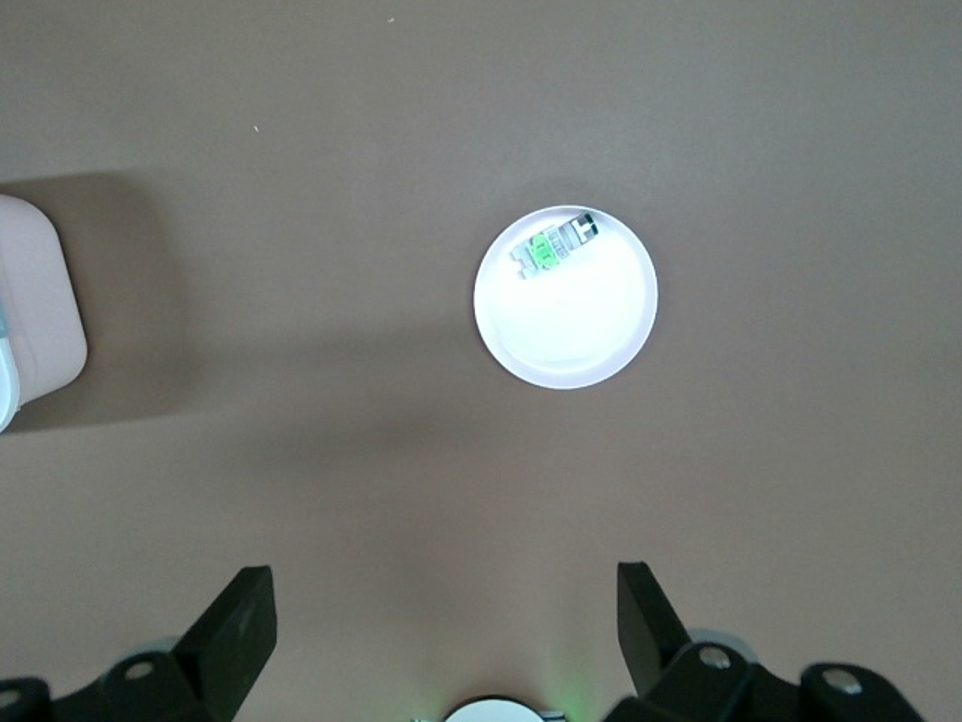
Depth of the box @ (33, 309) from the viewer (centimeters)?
About 52.8 centimeters from the camera.

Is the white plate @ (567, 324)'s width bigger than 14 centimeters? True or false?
True

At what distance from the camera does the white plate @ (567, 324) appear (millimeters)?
It's 605 millimeters away.

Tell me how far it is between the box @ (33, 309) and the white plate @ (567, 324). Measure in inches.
About 19.9 inches apart.

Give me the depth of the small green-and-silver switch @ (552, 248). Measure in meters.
I'd say 0.562 meters.

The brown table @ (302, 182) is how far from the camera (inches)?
Looks like 22.8 inches.

